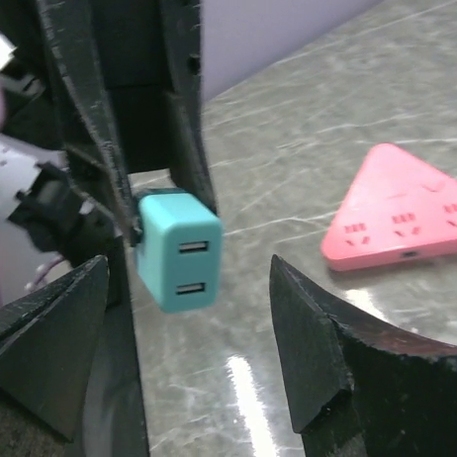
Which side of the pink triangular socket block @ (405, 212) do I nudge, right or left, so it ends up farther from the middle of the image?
Left

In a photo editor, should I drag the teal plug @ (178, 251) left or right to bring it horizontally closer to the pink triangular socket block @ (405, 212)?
Right

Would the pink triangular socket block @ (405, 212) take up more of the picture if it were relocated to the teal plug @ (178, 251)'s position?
Yes

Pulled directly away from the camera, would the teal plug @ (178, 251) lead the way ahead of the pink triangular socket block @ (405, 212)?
No

